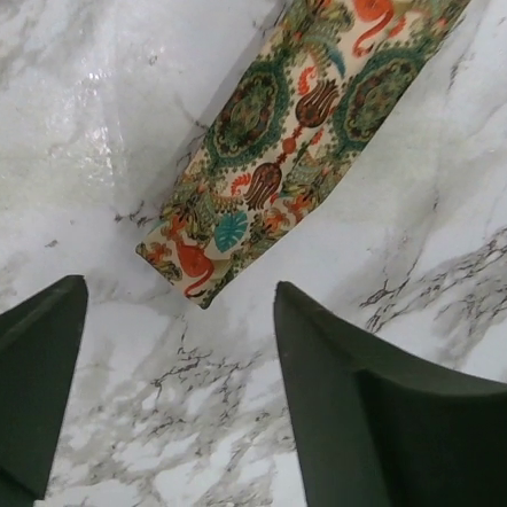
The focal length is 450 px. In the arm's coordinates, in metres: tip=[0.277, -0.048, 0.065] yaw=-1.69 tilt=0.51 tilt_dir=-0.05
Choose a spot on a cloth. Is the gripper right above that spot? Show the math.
Cloth: at (368, 18)
Spot straight below the gripper: (181, 261)
Gap right in the image ≈ 0.065 m
Gap up in the image ≈ 0.085 m
Image right, in the arm's axes = (cos(yaw), sin(yaw)) = (cos(-1.69), sin(-1.69)) = (-0.119, -0.993)
Image up, in the arm's axes = (-sin(yaw), cos(yaw)) = (0.993, -0.119)
Move = gap right × image right + gap up × image up = 0.065 × (-0.119, -0.993) + 0.085 × (0.993, -0.119) = (0.077, -0.075) m
Target = tip + move = (0.277, -0.048) + (0.077, -0.075) = (0.354, -0.123) m
Length of the move = √(0.077² + (-0.075)²) = 0.107 m
Lined up (within 0.02 m)? 0.107 ≥ 0.02, so no
